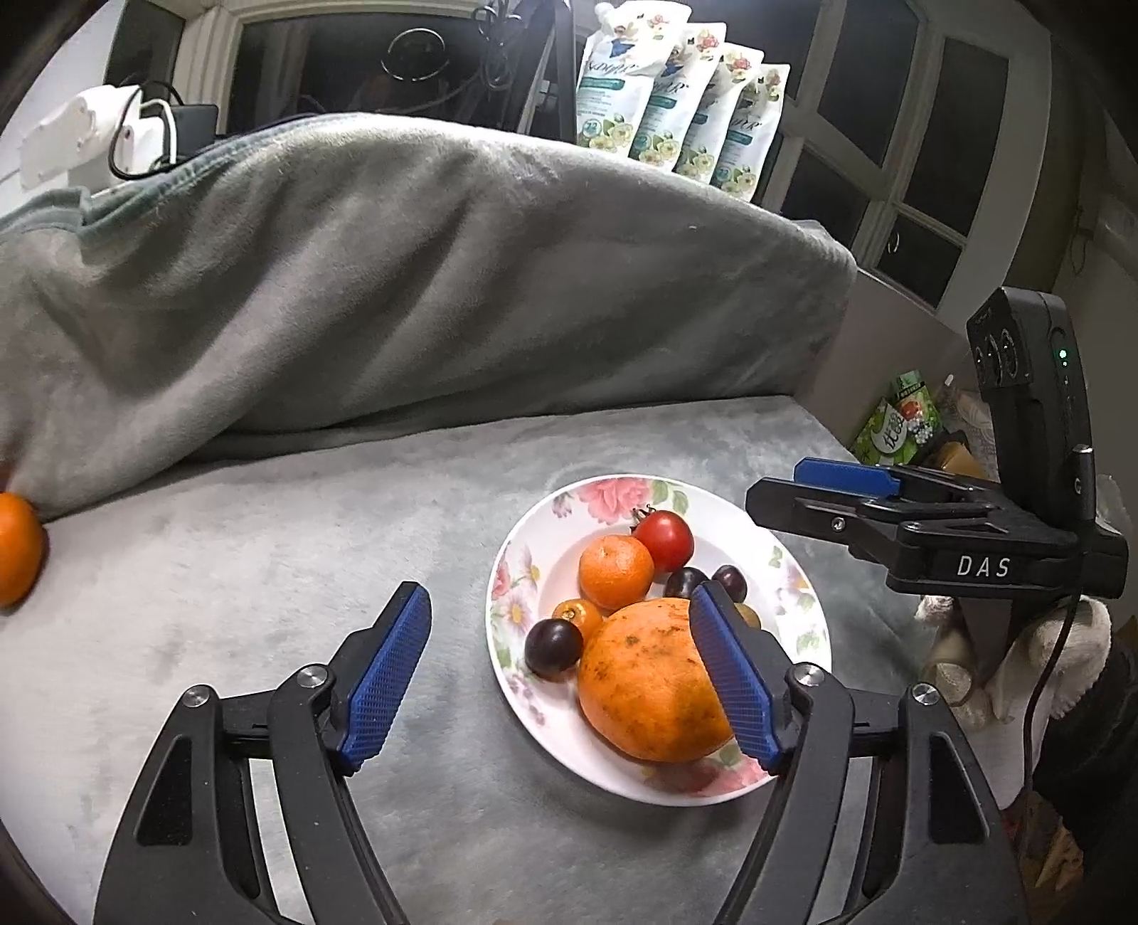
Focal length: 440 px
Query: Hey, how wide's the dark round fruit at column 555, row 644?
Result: about 22 millimetres
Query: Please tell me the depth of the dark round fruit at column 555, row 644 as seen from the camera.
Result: about 160 millimetres
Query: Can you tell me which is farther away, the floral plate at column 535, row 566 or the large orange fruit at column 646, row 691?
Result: the floral plate
